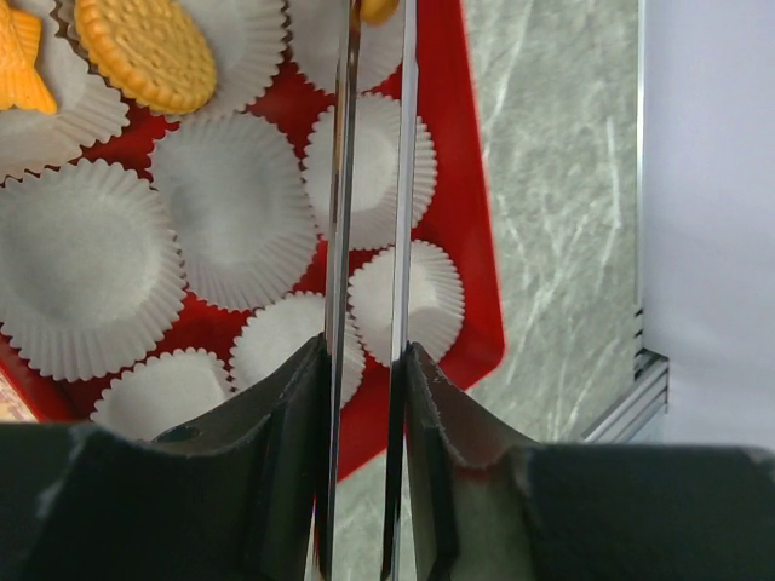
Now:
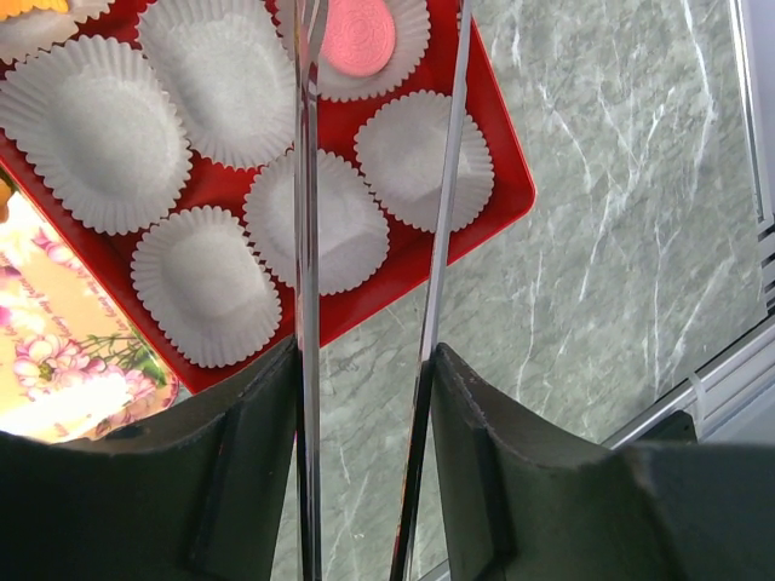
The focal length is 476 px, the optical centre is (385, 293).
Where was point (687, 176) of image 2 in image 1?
[595, 274]
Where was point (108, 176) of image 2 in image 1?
[66, 296]
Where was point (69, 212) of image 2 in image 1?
[16, 350]
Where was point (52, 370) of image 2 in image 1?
out of view
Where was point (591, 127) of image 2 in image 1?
[533, 233]
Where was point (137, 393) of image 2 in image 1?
hidden
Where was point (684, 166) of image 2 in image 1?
[595, 266]
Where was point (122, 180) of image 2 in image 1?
[85, 301]
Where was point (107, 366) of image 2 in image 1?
hidden
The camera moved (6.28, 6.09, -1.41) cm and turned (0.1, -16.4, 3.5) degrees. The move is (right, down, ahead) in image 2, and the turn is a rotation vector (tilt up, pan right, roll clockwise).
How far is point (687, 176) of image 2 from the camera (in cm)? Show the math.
In image 1: (595, 274)
Lens distortion: small
With the camera's turn undone = (595, 274) rotated by (-0.1, 16.4, -3.5) degrees = (785, 251)
Parallax in x = 785 - 687 = 98 px
Pixels from centre = 785 - 385 = 400 px
Depth = (focal length * move right - pixels from centre * move ahead) / parallax = (476 * 6.28 - 400 * (-1.41)) / 98 = (2989.28 - (-564)) / 98 = 3553.28 / 98 = 36.3 cm
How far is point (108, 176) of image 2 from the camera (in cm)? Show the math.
In image 1: (66, 296)
Lens distortion: small
With the camera's turn undone = (66, 296) rotated by (-0.1, 16.4, -3.5) degrees = (236, 310)
Parallax in y = 310 - 176 = 134 px
Pixels from centre = 310 - 293 = 17 px
Depth = (focal length * move down - pixels from centre * move ahead) / parallax = (476 * 6.09 - 17 * (-1.41)) / 134 = (2898.84 - (-23.97)) / 134 = 2922.81 / 134 = 21.8 cm
